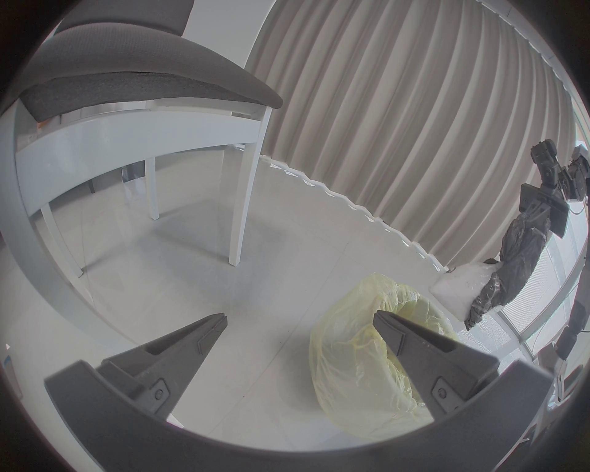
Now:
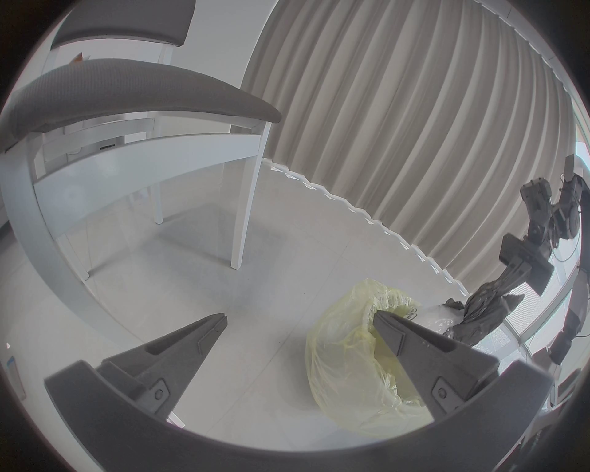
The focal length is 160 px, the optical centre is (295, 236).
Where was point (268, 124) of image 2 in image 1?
[268, 111]
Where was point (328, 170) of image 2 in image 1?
[328, 167]
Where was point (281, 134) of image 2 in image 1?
[281, 130]
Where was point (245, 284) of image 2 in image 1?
[243, 282]
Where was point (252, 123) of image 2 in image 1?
[252, 109]
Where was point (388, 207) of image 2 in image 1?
[389, 205]
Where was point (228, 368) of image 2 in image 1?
[226, 370]
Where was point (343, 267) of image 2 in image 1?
[345, 264]
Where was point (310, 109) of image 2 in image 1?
[310, 106]
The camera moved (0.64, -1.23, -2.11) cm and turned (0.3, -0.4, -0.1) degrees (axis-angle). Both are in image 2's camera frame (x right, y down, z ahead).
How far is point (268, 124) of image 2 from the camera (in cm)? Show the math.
In image 1: (268, 111)
Lens distortion: too large to triangulate
Depth by eye ≈ 26.3 cm
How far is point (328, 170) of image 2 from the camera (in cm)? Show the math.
In image 1: (328, 167)
Lens distortion: small
With the camera's turn undone = (328, 167) rotated by (-0.3, 0.4, 0.1) degrees = (329, 168)
Shift in y = 168 - 170 = -2 px, too small to triangulate
Depth by eye ≈ 134.4 cm
